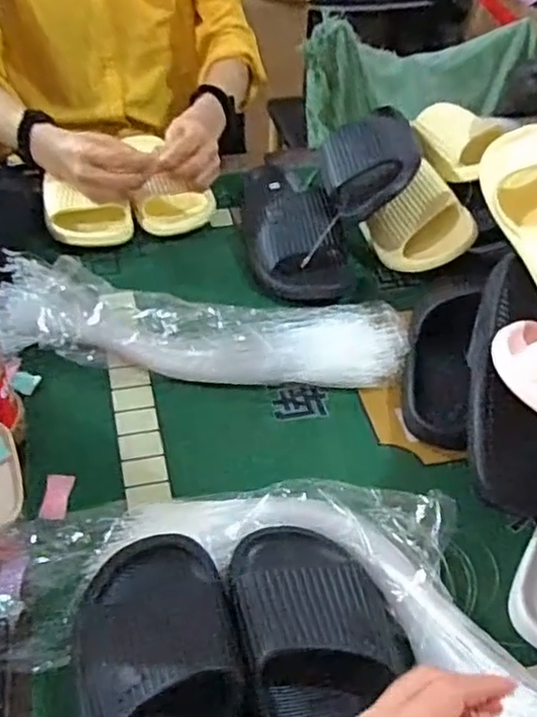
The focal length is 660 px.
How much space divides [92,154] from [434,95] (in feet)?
3.052

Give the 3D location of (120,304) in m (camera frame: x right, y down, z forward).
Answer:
(-0.149, -0.049, 0.699)

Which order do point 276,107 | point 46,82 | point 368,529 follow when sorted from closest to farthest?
point 368,529
point 46,82
point 276,107

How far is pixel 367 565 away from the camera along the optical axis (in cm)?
49.3

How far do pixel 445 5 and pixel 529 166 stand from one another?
1954 millimetres

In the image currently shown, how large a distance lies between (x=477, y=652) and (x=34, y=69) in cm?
97.8

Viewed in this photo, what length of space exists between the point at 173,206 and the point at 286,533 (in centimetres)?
49.5

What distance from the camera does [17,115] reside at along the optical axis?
93.2 centimetres

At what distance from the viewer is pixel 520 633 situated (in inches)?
18.57

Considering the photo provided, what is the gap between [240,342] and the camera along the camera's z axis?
2.193 feet

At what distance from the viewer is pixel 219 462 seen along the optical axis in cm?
60.1

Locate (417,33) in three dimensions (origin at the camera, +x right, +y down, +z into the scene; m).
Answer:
(0.503, -1.053, 2.422)

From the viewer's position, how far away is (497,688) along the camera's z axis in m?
0.283

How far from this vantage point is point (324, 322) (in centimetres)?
69.1

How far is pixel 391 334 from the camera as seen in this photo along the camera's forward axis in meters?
0.685

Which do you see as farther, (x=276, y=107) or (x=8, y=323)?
(x=276, y=107)

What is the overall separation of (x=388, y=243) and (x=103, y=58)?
1.740 feet

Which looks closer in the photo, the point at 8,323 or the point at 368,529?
the point at 368,529

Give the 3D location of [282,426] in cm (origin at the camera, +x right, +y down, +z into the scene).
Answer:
(1.4, 6.9, 63.6)

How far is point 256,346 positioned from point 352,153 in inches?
10.44

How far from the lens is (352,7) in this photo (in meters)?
2.369

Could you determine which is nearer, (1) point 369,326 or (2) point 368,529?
(2) point 368,529

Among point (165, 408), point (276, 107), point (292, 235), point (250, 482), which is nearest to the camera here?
point (250, 482)
